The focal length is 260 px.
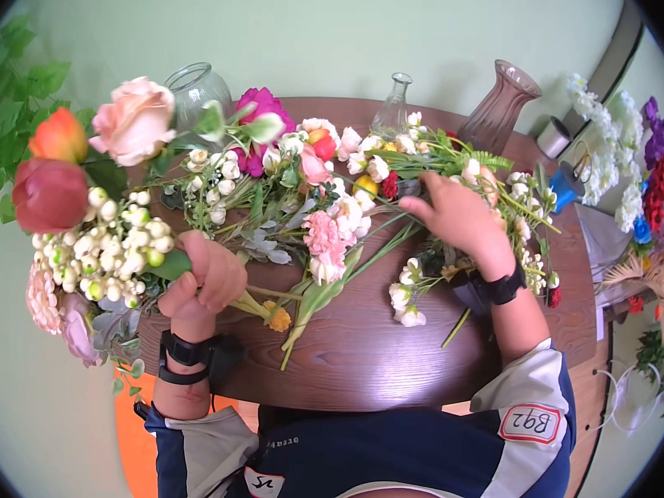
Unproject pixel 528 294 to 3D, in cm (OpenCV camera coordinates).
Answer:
(24.2, 5.6, 24.0)

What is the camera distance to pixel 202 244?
183 mm

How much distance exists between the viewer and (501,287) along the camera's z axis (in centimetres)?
24.6

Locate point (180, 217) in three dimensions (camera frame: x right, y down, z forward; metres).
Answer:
(-0.260, -0.054, 0.380)

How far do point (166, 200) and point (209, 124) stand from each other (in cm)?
35.8

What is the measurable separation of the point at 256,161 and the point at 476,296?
36.4 cm

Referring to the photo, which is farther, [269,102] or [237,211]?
[237,211]

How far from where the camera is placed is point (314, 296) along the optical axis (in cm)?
33.0

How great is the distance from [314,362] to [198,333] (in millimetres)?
159

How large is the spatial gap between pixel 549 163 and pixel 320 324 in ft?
2.515

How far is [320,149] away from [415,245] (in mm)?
211

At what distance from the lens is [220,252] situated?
199 mm

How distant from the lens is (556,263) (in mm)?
393

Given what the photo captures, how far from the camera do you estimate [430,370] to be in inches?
12.46

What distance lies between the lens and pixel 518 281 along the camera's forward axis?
236mm

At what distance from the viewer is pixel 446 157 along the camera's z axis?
1.252 feet

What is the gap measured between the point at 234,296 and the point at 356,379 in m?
0.204

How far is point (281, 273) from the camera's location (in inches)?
14.32

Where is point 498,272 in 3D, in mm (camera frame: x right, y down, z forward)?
(191, 27, 244)

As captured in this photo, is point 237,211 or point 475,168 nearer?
point 475,168
